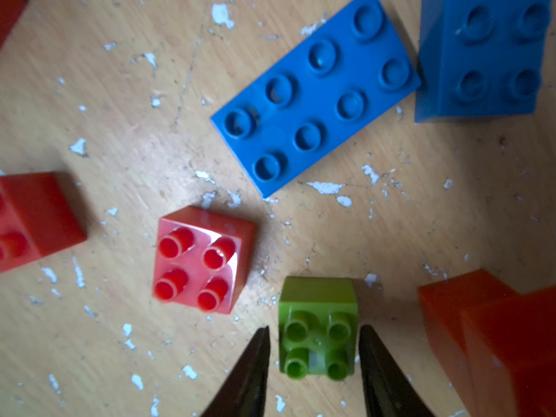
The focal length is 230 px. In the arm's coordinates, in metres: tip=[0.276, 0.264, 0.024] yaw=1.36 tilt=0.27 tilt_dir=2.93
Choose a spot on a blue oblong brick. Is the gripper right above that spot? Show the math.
Blue oblong brick: at (314, 97)
Spot straight below the gripper: (309, 340)
Offset right in the picture ≈ 0.001 m
Offset up in the picture ≈ 0.086 m
Picture right, in the arm's axes = (cos(yaw), sin(yaw)) = (cos(1.36), sin(1.36)) = (0.209, 0.978)
Picture up, in the arm's axes = (-sin(yaw), cos(yaw)) = (-0.978, 0.209)
Move = offset right * picture right + offset up * picture up = 0.001 * (0.209, 0.978) + 0.086 * (-0.978, 0.209) = (-0.084, 0.019) m
Target = tip + move = (0.276, 0.264) + (-0.084, 0.019) = (0.192, 0.283) m
Distance to move = sqrt((-0.084)^2 + 0.019^2) = 0.086 m
Lined up (within 0.02 m)? 0.086 >= 0.02, so no
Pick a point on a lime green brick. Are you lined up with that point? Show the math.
Lime green brick: at (317, 343)
Spot straight below the gripper: (309, 340)
Offset right in the picture ≈ 0.004 m
Offset up in the picture ≈ 0.002 m
Picture right, in the arm's axes = (cos(yaw), sin(yaw)) = (cos(1.36), sin(1.36)) = (0.209, 0.978)
Picture up, in the arm's axes = (-sin(yaw), cos(yaw)) = (-0.978, 0.209)
Move = offset right * picture right + offset up * picture up = 0.004 * (0.209, 0.978) + 0.002 * (-0.978, 0.209) = (-0.001, 0.004) m
Target = tip + move = (0.276, 0.264) + (-0.001, 0.004) = (0.275, 0.268) m
Distance to move = sqrt((-0.001)^2 + 0.004^2) = 0.004 m
Lined up (within 0.02 m)? 0.004 < 0.02, so yes
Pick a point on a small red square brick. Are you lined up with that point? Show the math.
Small red square brick: at (202, 260)
Spot straight below the gripper: (309, 340)
Offset right in the picture ≈ -0.039 m
Offset up in the picture ≈ 0.034 m
Picture right, in the arm's axes = (cos(yaw), sin(yaw)) = (cos(1.36), sin(1.36)) = (0.209, 0.978)
Picture up, in the arm's axes = (-sin(yaw), cos(yaw)) = (-0.978, 0.209)
Move = offset right * picture right + offset up * picture up = -0.039 * (0.209, 0.978) + 0.034 * (-0.978, 0.209) = (-0.041, -0.031) m
Target = tip + move = (0.276, 0.264) + (-0.041, -0.031) = (0.235, 0.233) m
Distance to move = sqrt((-0.041)^2 + (-0.031)^2) = 0.051 m
Lined up (within 0.02 m)? 0.051 >= 0.02, so no
